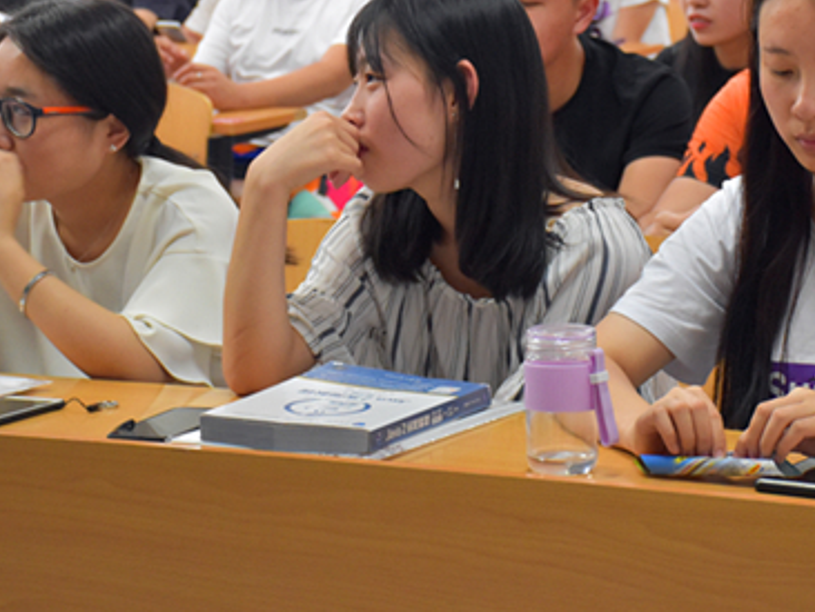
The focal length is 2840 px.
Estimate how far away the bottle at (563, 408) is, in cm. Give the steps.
Edges: (564, 324), (573, 475)
Physical size: about 14.1 cm
Size in the image = sqrt((573 - 564)^2 + (475 - 324)^2) = 151 px
Distance from the camera = focal length * physical size / size in the image = 2840 * 14.1 / 151 = 265.2 cm
